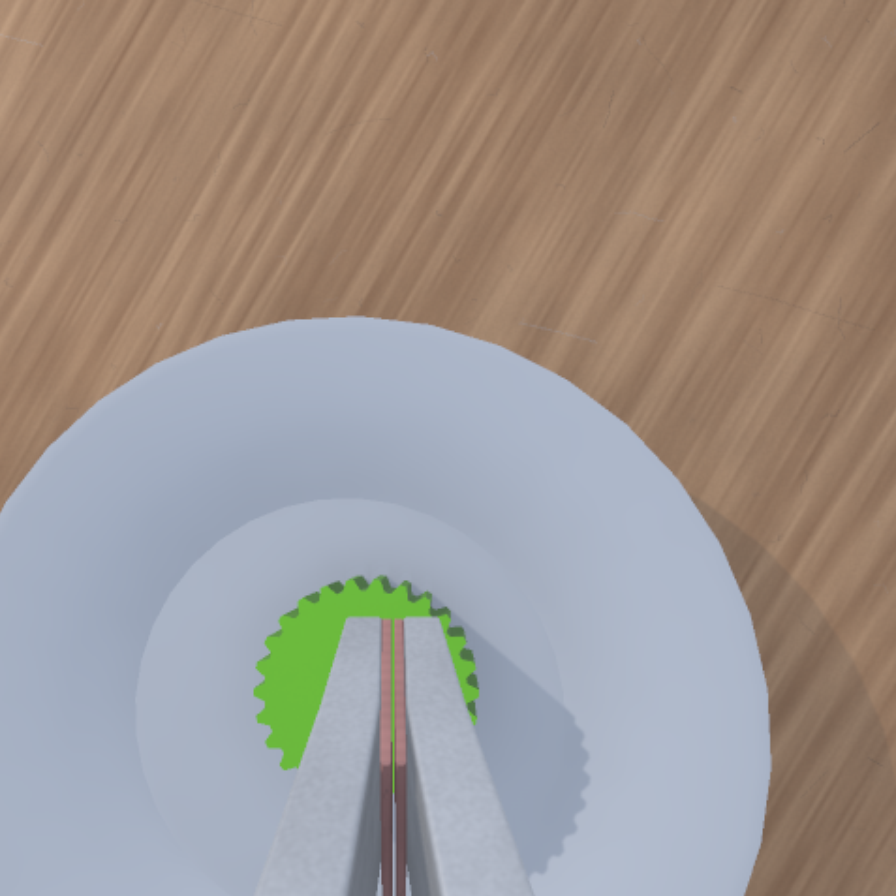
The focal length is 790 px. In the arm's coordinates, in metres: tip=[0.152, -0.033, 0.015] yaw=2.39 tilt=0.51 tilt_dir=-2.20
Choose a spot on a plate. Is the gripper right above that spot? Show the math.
Plate: at (269, 506)
Spot straight below the gripper: (412, 635)
Gap right in the picture: about -0.034 m
Gap up in the picture: about 0.027 m
Picture right, in the arm's axes = (cos(yaw), sin(yaw)) = (cos(2.39), sin(2.39)) = (-0.731, 0.683)
Picture up, in the arm's axes = (-sin(yaw), cos(yaw)) = (-0.683, -0.731)
Move = gap right * picture right + gap up * picture up = -0.034 * (-0.731, 0.683) + 0.027 * (-0.683, -0.731) = (0.006, -0.043) m
Goal = tip + move = (0.152, -0.033) + (0.006, -0.043) = (0.158, -0.076) m
Distance to move = sqrt(0.006^2 + (-0.043)^2) = 0.043 m
Lined up (within 0.02 m)? 0.043 >= 0.02, so no
